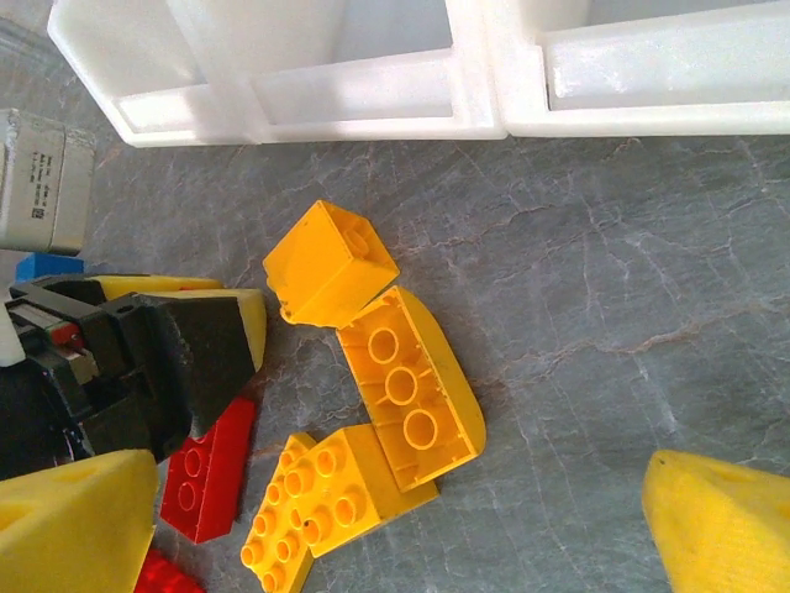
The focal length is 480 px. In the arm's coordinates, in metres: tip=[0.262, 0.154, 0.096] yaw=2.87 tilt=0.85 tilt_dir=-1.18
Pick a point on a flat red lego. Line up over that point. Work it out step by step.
Flat red lego: at (211, 470)
Where the gripper would land: (544, 435)
Offset right in the picture ≈ -0.143 m
Offset up in the picture ≈ -0.022 m
Picture right, in the arm's axes = (cos(yaw), sin(yaw)) = (cos(2.87), sin(2.87)) = (-0.963, 0.268)
Picture up, in the arm's axes = (-sin(yaw), cos(yaw)) = (-0.268, -0.963)
Move = offset right × picture right + offset up × picture up = -0.143 × (-0.963, 0.268) + (-0.022) × (-0.268, -0.963) = (0.144, -0.017) m
Goal = tip + move = (0.262, 0.154) + (0.144, -0.017) = (0.406, 0.137) m
Length of the move = √(0.144² + (-0.017)²) = 0.145 m
Lined up to begin with (within 0.02 m)? 0.145 ≥ 0.02, so no
